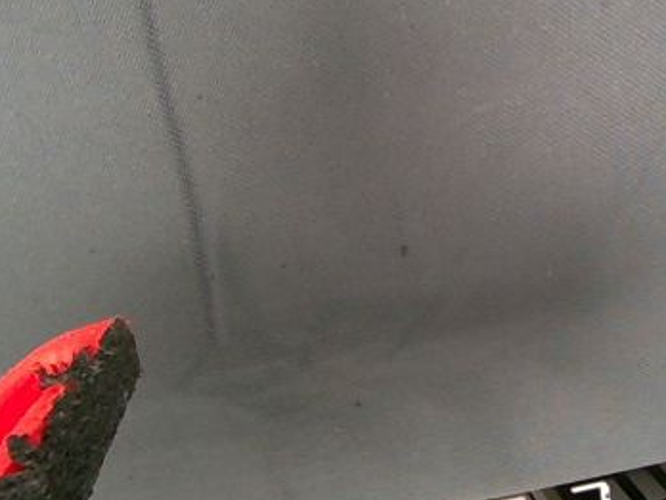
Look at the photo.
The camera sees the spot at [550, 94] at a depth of 0.169 metres.
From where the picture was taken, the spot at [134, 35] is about 0.159 metres away.
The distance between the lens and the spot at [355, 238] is 0.181 metres.
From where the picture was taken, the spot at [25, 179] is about 0.170 metres away.
